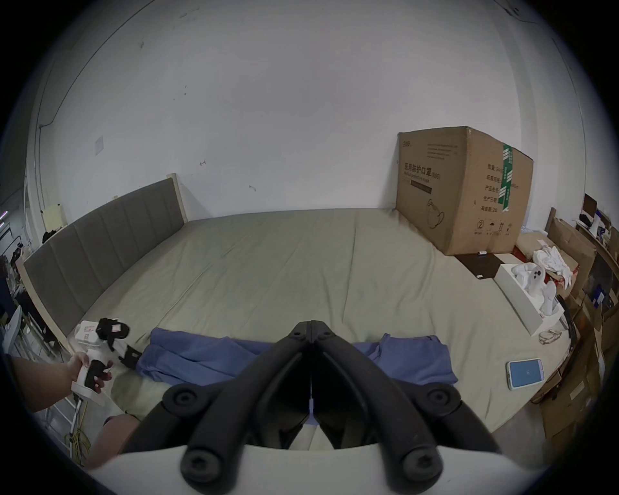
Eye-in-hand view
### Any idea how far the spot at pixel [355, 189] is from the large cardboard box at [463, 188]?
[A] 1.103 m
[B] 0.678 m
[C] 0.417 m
[B]

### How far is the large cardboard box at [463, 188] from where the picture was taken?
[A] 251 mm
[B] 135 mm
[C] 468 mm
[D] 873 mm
[C]

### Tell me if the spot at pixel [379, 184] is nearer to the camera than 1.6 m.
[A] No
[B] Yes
[B]

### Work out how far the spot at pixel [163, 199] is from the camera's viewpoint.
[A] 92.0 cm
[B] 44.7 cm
[A]

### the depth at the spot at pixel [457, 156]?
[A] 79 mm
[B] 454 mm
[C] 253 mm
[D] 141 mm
[B]

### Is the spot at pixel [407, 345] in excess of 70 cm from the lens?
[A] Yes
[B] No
[B]

